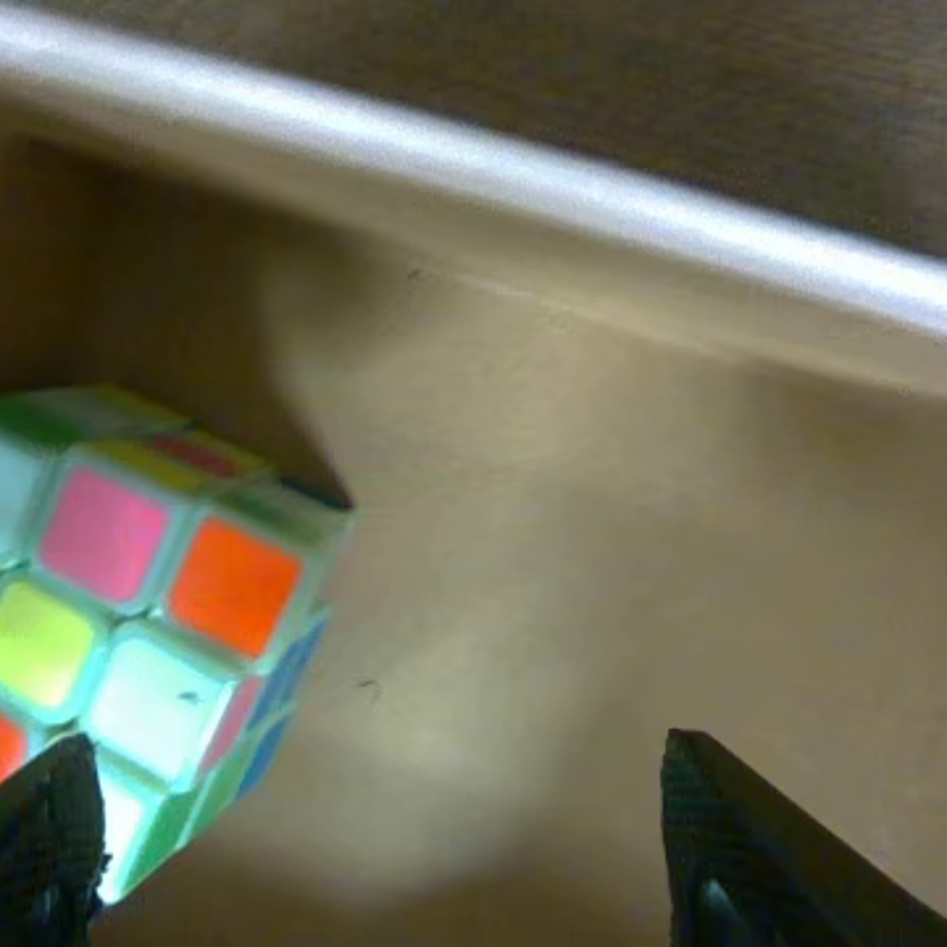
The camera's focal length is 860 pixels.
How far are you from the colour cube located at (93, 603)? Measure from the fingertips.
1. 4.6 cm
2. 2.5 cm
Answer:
1
